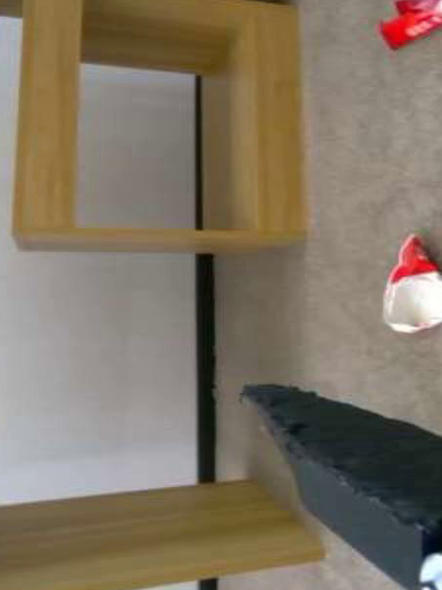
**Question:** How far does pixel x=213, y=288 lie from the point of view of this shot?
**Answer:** around 5.5 ft

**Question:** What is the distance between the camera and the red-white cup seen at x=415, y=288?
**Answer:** around 2.3 ft

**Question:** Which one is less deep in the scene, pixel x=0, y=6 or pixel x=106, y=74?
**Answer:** pixel x=0, y=6

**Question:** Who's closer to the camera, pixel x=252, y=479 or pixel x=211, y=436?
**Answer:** pixel x=252, y=479

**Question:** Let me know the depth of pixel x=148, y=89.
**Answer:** around 5.3 ft

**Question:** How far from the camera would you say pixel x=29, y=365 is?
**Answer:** around 5.2 ft

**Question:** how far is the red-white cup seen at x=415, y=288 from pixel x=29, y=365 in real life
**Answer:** around 3.8 ft

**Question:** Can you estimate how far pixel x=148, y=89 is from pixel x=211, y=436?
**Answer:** around 4.0 ft

